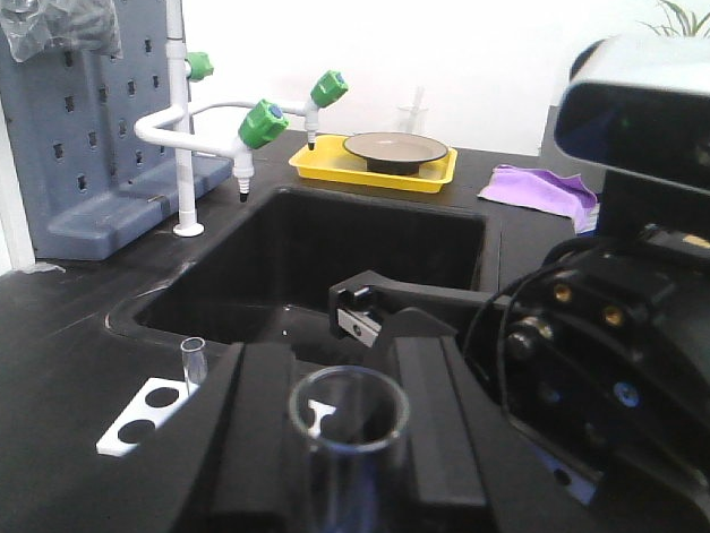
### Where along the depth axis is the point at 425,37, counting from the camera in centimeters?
The camera is 126.5 cm from the point at 425,37.

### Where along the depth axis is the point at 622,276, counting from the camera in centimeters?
The camera is 17.9 cm from the point at 622,276.

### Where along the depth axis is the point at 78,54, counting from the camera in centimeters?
The camera is 72.9 cm from the point at 78,54.

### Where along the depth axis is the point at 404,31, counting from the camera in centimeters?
The camera is 127.0 cm from the point at 404,31.

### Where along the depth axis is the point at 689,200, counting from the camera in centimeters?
The camera is 17.5 cm from the point at 689,200.

